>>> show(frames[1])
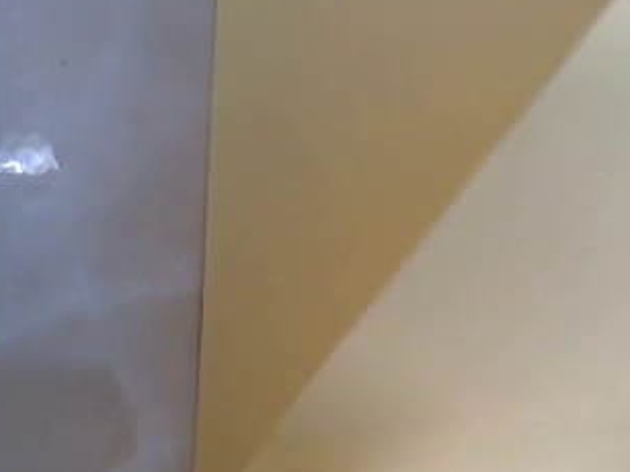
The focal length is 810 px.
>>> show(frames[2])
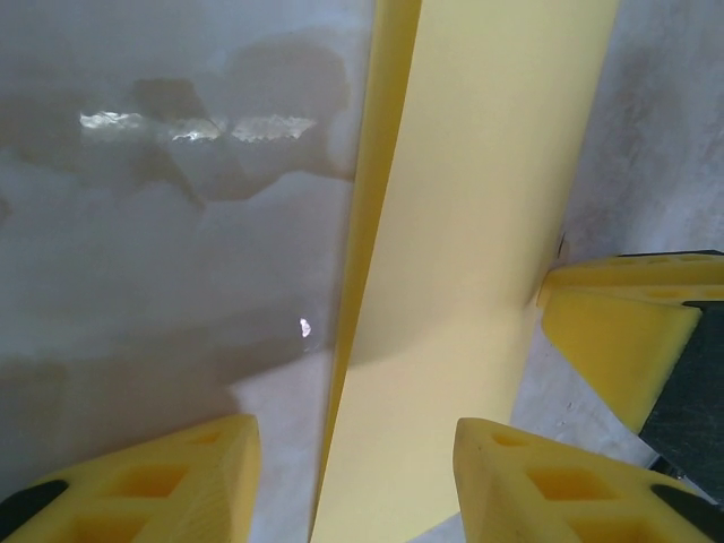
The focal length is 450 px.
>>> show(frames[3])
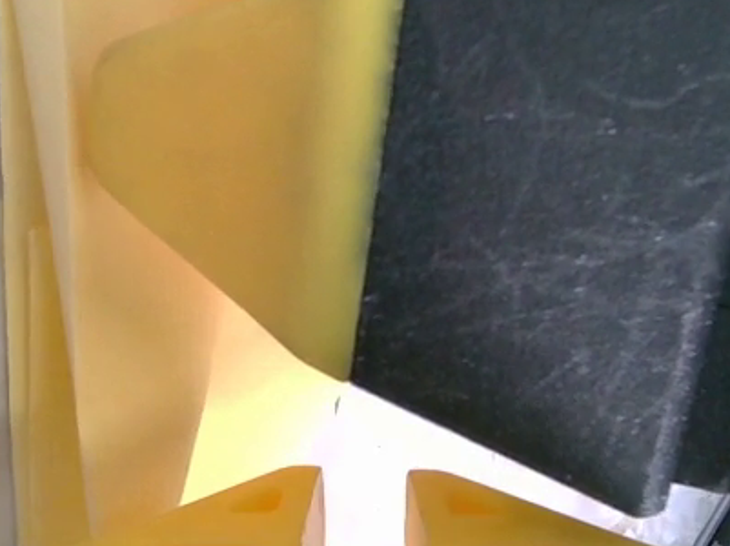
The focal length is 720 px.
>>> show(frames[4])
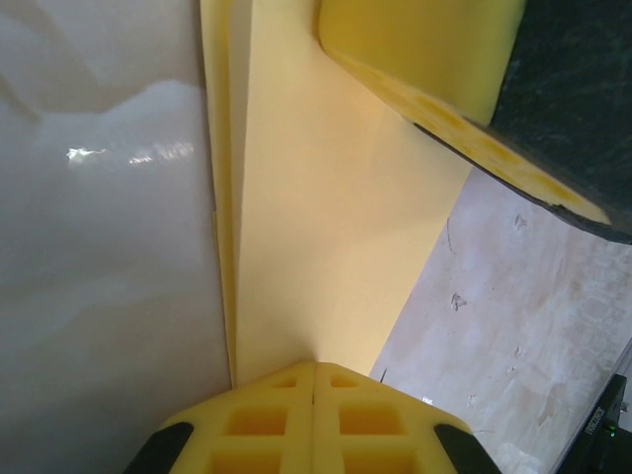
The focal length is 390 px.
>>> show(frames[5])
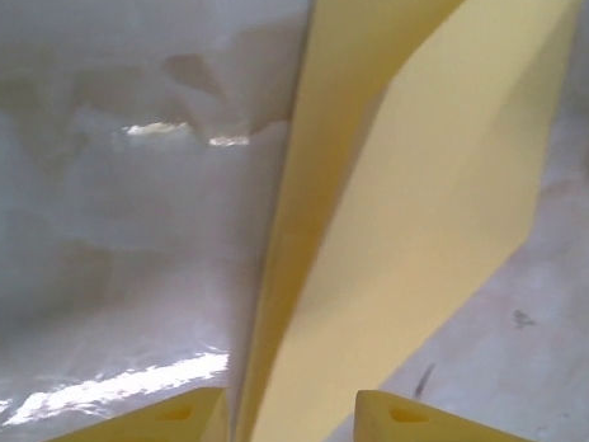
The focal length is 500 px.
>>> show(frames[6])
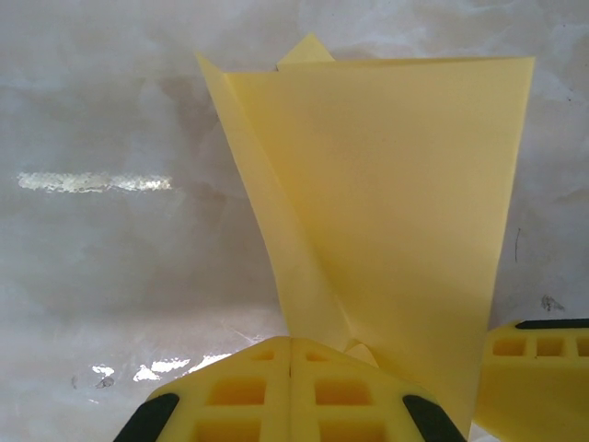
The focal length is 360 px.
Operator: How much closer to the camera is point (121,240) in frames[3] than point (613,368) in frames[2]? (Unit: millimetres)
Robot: 27 mm
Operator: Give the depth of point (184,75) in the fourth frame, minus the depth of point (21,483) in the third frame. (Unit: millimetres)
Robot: -30 mm
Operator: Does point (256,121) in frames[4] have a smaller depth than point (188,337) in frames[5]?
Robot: yes
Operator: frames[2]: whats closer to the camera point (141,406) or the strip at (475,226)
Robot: point (141,406)
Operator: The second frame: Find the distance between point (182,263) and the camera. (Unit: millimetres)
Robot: 77 mm
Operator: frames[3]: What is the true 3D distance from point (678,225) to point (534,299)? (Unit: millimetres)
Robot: 13 mm
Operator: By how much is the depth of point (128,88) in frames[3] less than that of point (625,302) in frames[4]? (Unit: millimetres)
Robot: 301 mm
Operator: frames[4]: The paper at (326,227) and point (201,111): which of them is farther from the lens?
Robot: the paper at (326,227)
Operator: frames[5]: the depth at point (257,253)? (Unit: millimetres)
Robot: 128 mm
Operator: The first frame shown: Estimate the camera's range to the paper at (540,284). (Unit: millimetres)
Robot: 109 mm
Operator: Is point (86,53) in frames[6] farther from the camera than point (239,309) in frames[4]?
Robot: yes
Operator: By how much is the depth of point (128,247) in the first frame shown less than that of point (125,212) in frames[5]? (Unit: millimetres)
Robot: 42 mm
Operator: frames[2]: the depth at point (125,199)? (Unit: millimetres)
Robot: 69 mm
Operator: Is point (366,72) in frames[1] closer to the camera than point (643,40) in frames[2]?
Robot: yes
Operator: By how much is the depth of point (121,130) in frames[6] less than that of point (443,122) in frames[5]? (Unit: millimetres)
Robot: 32 mm
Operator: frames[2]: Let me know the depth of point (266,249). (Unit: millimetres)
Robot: 87 mm
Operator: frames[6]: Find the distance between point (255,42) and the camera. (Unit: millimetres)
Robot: 118 mm
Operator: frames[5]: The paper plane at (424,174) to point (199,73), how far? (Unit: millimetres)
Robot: 71 mm
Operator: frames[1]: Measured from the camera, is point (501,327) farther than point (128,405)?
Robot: yes
